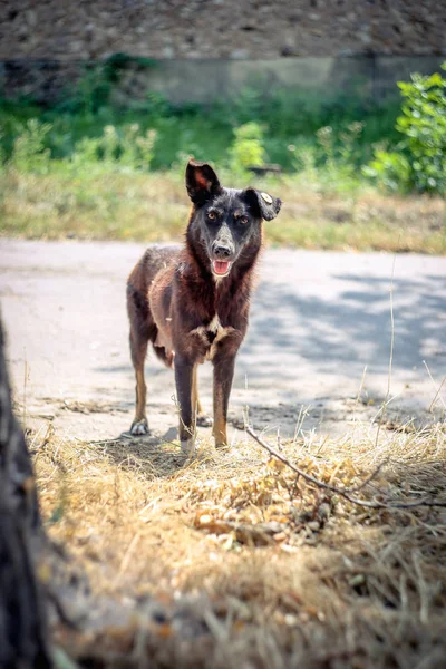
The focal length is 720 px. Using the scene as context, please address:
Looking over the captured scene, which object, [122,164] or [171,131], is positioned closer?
[122,164]

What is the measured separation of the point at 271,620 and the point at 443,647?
0.48 metres

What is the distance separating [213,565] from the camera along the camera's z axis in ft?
8.05

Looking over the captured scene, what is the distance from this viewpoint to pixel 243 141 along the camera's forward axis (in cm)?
1309

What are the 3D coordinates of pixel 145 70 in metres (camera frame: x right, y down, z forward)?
(-1.83, -6.22, 17.00)

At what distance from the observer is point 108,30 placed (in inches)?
627

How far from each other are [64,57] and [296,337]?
12.9 metres

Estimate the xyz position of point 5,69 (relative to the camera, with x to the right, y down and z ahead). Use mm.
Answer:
(-5035, -6117, 16641)

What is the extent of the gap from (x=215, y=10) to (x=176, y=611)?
15296mm

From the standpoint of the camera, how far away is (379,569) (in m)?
2.44

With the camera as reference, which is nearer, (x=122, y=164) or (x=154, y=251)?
(x=154, y=251)

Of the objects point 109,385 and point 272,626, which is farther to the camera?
point 109,385

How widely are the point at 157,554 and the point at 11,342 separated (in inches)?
153

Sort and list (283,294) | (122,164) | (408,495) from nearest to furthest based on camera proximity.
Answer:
(408,495) < (283,294) < (122,164)

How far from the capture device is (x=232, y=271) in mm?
4203

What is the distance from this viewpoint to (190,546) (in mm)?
2617

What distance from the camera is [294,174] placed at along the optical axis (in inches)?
510

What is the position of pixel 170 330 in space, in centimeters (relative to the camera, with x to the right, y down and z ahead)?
(-32, -2, 438)

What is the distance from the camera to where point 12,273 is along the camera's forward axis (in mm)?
7926

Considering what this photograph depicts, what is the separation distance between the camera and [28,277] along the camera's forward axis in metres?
7.85

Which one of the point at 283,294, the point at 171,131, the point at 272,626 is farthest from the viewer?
the point at 171,131

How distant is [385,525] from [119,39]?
15440 mm

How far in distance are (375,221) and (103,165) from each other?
15.7 feet
